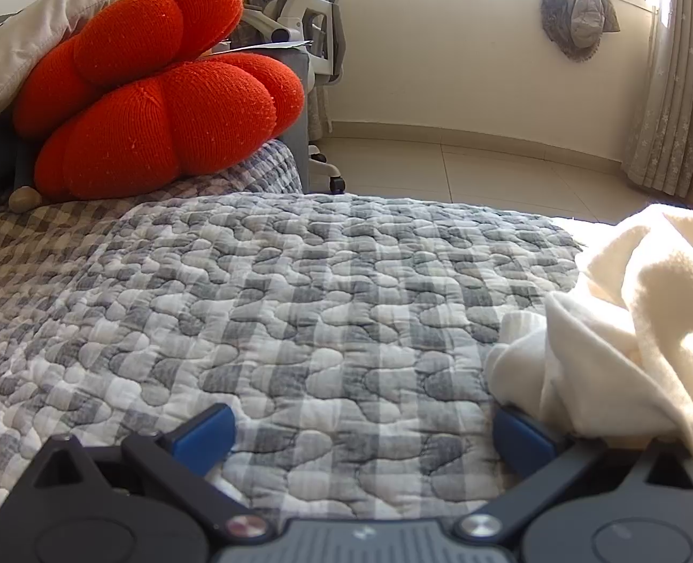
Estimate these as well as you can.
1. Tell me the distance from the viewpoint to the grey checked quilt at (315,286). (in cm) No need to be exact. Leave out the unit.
23
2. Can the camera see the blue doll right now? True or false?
false
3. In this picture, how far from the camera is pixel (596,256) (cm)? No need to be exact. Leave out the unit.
12
